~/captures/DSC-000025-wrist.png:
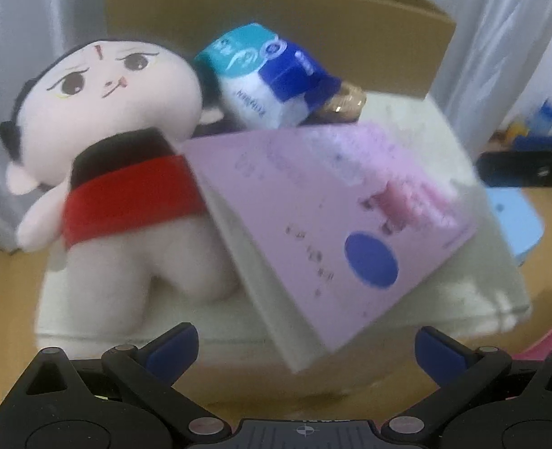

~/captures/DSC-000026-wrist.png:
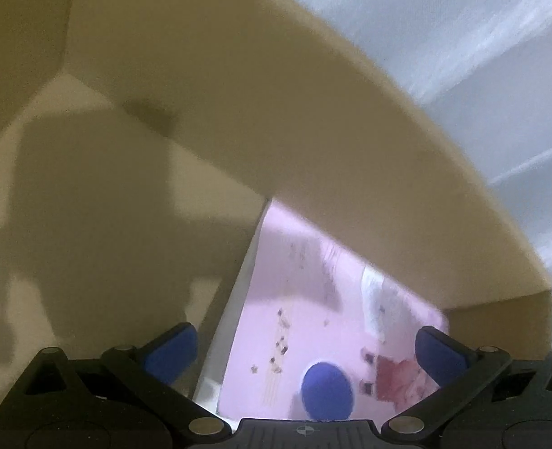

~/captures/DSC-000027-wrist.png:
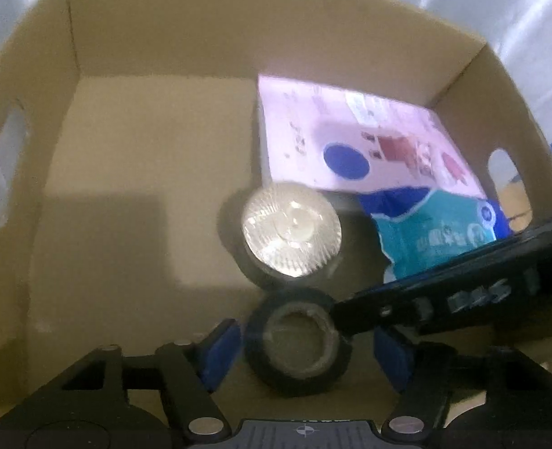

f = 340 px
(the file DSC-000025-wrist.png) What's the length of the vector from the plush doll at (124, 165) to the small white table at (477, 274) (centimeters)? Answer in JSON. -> {"answer_cm": 25.4}
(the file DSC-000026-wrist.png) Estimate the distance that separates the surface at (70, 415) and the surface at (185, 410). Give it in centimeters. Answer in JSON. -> {"answer_cm": 2.7}
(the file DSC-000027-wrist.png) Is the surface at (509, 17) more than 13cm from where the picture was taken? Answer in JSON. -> {"answer": true}
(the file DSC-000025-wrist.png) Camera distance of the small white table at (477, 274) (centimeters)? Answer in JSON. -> {"answer_cm": 22.2}
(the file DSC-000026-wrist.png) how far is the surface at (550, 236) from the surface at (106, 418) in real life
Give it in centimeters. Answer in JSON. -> {"answer_cm": 37.1}
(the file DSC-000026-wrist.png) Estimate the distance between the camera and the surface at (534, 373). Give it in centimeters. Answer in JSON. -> {"answer_cm": 6.3}
